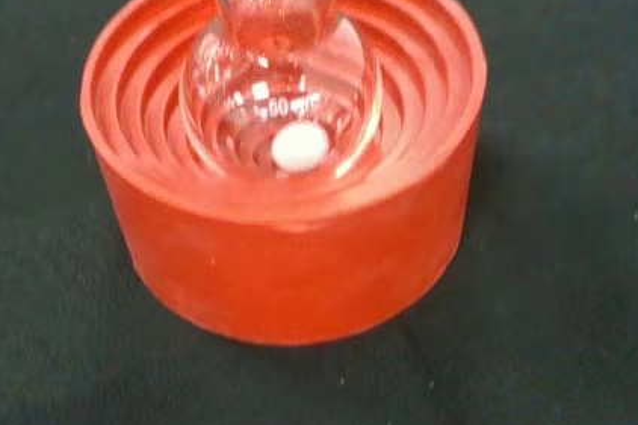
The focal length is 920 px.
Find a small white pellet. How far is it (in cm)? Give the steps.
Location: (301, 148)
Endpoints: (271, 147), (327, 147)
Size in pixels = 327 - 271 = 56 px
Real size ~ 1.2 cm
Depth = focal length * real size / size in pixels = 920 * 1.2 / 56 = 19.7 cm
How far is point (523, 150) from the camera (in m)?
0.259
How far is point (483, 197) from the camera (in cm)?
25.0
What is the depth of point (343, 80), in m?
0.208
